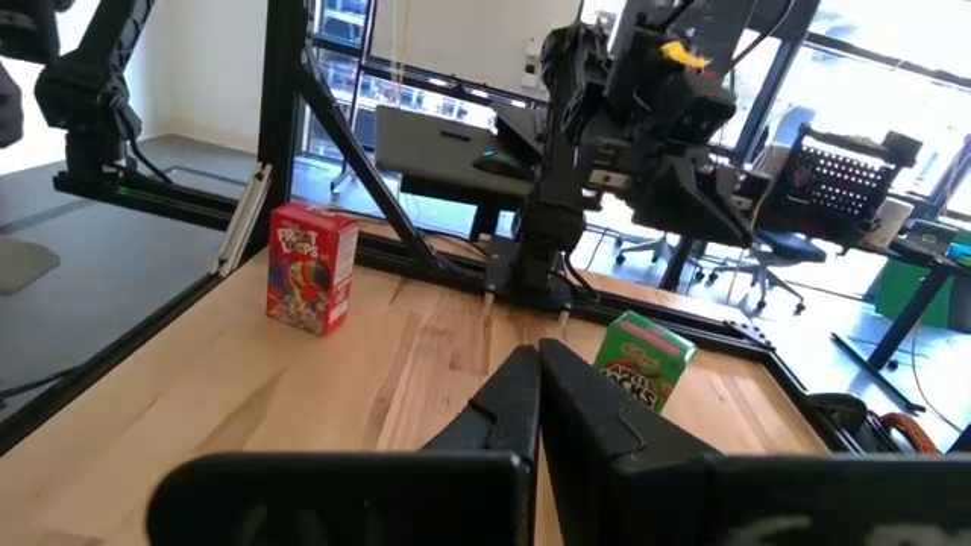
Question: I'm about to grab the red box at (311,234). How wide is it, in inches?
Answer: 3.1 in

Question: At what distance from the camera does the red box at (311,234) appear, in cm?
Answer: 47.2 cm

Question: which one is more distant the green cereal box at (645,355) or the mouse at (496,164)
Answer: the mouse

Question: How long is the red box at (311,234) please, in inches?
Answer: 5.0 in

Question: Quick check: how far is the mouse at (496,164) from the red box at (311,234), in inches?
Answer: 24.4 in

